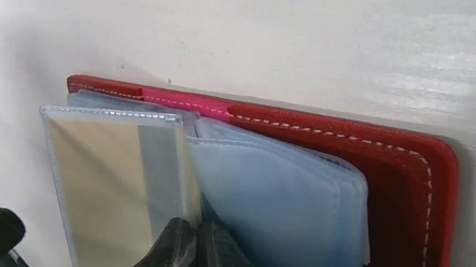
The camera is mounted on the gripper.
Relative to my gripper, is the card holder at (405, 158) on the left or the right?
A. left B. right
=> B. right
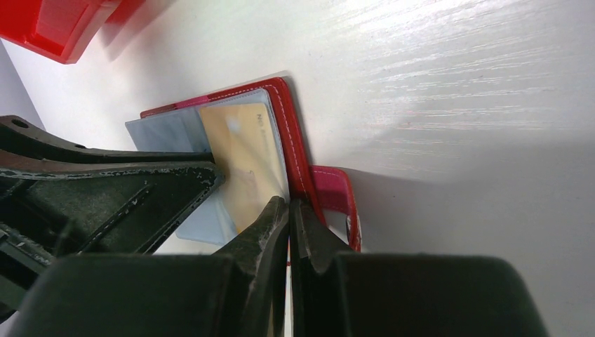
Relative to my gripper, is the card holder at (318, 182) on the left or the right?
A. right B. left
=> A. right
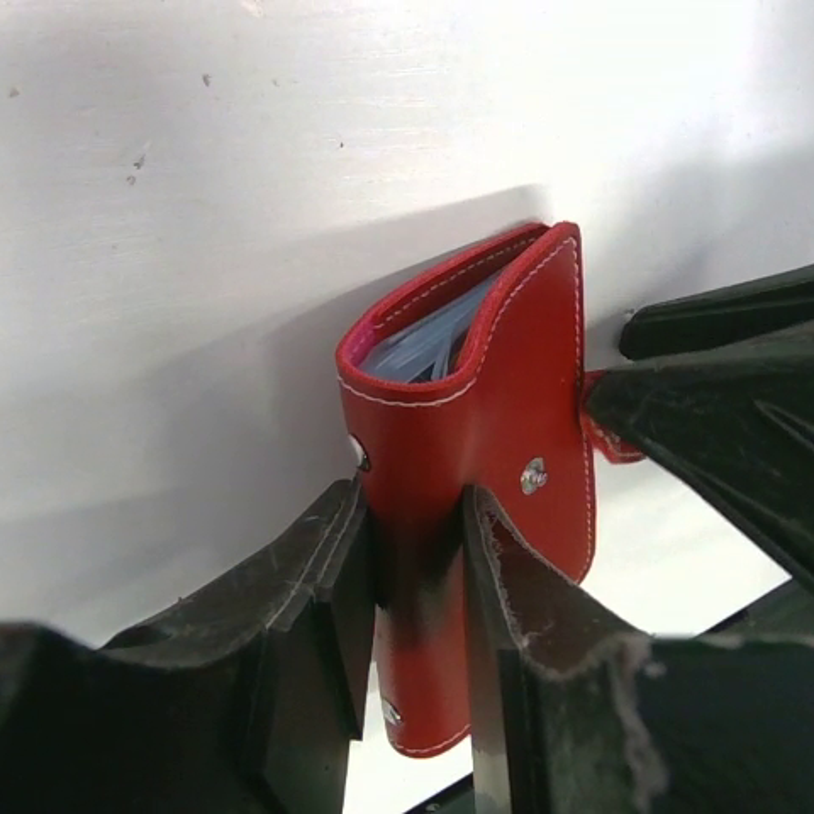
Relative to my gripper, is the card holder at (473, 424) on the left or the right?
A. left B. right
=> B. right
